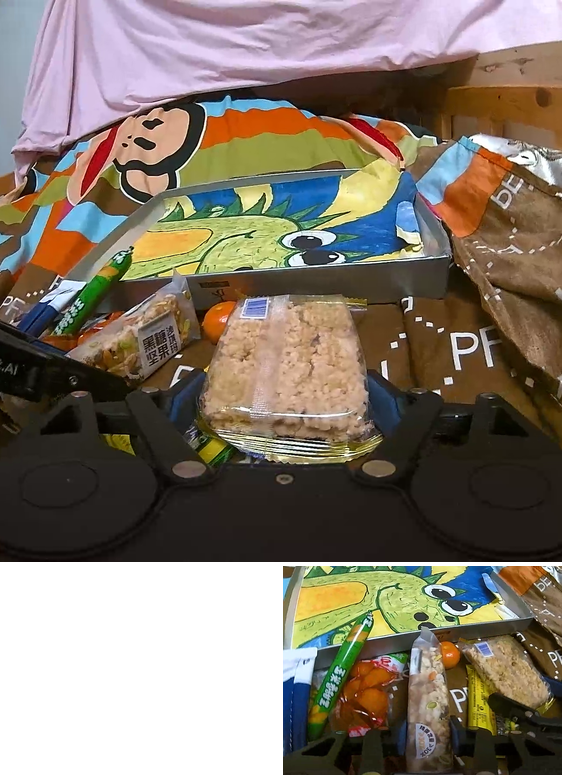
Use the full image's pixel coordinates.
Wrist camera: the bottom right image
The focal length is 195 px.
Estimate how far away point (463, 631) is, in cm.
22.7
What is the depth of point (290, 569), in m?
0.251
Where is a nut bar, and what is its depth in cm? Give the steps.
Position in the image: (428, 701)
Edge pixels: (408, 702), (448, 699)
Span in the image = √((448 - 408)² + (702 - 699)²) = 40 px
Physical span ≈ 3.2 cm
Distance = focal length · physical span / span in the image = 195 · 3.2 / 40 = 15.6 cm
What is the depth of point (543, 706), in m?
0.188
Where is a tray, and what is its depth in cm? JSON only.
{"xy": [493, 629], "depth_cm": 24.9}
